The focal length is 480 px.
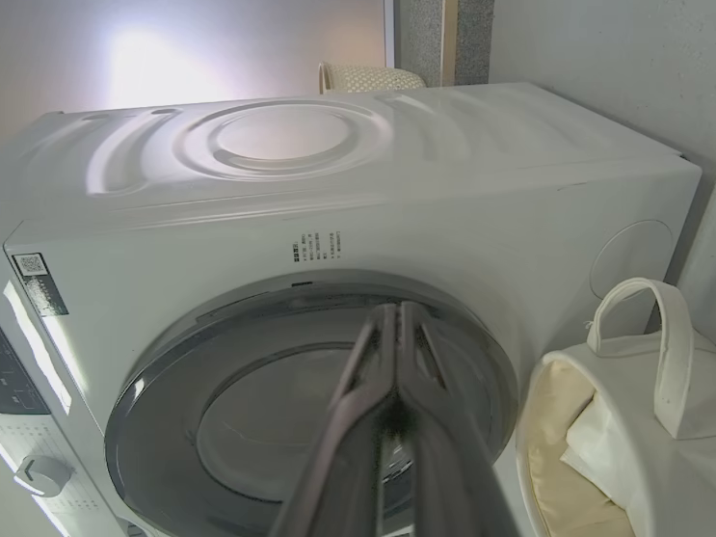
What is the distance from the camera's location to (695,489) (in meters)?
0.39

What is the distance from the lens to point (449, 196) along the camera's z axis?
46.0 centimetres

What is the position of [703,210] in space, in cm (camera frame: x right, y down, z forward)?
(40.7, -6.8, 52.1)

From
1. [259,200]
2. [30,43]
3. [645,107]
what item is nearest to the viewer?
[259,200]

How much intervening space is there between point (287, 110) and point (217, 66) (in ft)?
2.29

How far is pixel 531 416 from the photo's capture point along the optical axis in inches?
25.16

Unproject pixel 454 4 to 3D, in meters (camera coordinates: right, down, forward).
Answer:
(0.201, -0.558, 0.960)

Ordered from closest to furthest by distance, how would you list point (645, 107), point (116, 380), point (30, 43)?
point (116, 380), point (645, 107), point (30, 43)

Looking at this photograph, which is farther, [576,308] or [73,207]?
[576,308]

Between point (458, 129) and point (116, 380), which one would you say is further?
point (458, 129)

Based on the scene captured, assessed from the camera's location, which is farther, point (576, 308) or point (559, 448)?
point (559, 448)

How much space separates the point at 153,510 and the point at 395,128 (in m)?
0.56

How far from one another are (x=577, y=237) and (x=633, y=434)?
0.697 ft

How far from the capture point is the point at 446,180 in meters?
0.47

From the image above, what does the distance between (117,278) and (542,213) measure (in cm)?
42.1

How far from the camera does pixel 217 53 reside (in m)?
1.23

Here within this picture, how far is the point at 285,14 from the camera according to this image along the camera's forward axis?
47.63 inches

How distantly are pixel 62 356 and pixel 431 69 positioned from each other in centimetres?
92.8

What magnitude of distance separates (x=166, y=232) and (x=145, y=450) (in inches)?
10.63

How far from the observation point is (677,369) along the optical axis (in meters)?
0.38

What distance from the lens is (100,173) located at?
531mm

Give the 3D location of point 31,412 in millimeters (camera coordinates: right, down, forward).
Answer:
(-348, 153, 533)

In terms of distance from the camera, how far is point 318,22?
123.1 centimetres
